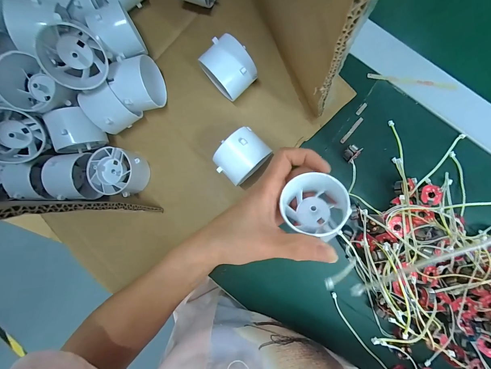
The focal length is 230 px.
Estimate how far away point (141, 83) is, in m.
0.217
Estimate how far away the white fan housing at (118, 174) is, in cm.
24.5
